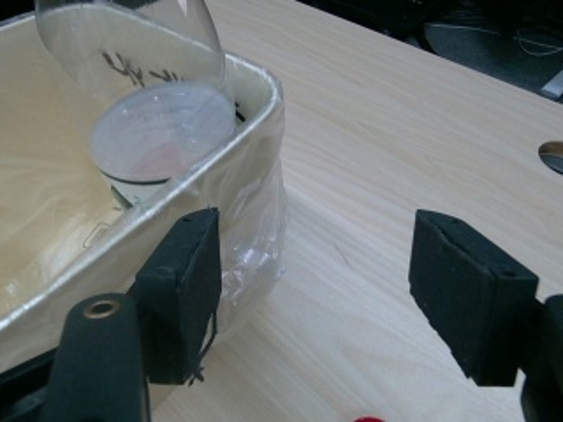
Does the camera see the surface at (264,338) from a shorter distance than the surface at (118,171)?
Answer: nope
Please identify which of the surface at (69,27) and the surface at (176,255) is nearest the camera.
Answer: The surface at (176,255) sits closer.
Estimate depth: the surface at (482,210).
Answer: Maybe 30.5 cm.
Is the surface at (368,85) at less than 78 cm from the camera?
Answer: yep
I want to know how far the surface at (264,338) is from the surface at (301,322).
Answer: Roughly 2.6 cm.
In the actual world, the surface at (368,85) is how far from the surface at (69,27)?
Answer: Around 34.5 cm, point to point.
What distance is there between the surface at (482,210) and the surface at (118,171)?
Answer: About 27.4 cm.
